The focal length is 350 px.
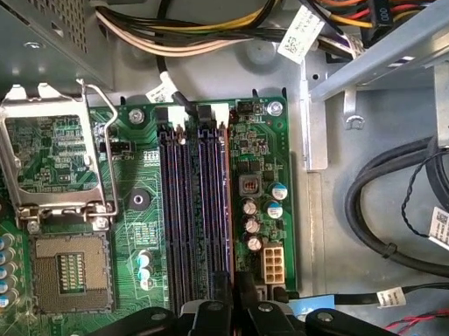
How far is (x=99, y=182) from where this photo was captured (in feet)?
0.541

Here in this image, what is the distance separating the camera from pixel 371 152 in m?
0.200

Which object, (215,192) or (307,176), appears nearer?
(215,192)

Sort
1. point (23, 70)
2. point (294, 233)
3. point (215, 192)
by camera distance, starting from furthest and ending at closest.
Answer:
point (294, 233)
point (215, 192)
point (23, 70)

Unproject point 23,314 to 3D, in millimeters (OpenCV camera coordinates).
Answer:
(-107, 78, 177)

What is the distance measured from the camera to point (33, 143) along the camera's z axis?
17.6cm

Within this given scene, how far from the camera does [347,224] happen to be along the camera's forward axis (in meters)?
0.201

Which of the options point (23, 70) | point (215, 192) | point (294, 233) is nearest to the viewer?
point (23, 70)

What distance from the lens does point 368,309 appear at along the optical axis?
20.1 centimetres

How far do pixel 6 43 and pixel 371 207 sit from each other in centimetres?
19.2

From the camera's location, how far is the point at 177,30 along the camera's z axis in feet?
0.578

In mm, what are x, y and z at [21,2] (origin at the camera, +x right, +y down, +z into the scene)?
(-56, -46, 93)

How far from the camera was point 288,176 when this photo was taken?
7.27 inches

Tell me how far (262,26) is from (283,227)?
106mm

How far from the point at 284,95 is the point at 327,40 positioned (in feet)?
0.114

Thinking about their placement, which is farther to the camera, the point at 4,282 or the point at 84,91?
the point at 4,282

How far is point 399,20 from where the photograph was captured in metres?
0.166

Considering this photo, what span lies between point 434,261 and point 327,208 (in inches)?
2.67

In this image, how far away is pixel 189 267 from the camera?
176 millimetres

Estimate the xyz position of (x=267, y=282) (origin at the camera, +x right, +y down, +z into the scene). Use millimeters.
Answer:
(21, 57, 171)

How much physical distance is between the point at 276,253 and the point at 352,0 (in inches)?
4.91

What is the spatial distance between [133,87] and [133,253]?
9.0cm
